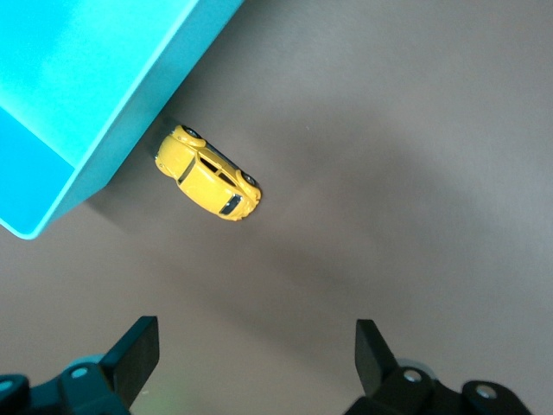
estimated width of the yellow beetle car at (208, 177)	53 mm.
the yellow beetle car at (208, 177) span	103 mm.
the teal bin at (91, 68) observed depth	311 mm.
